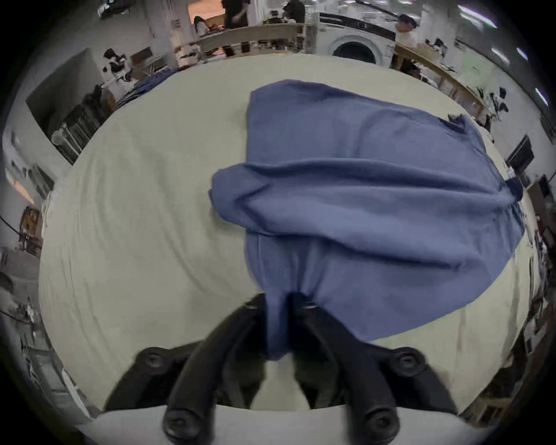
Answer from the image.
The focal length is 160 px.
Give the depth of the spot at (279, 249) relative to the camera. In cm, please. 14.0
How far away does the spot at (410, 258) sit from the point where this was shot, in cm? 12.7
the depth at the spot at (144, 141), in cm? 19.2
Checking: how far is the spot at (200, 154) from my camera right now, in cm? 16.2
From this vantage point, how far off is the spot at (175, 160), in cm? 16.2
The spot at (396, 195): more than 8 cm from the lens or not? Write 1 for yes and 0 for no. 1
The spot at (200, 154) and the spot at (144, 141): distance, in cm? 15.2
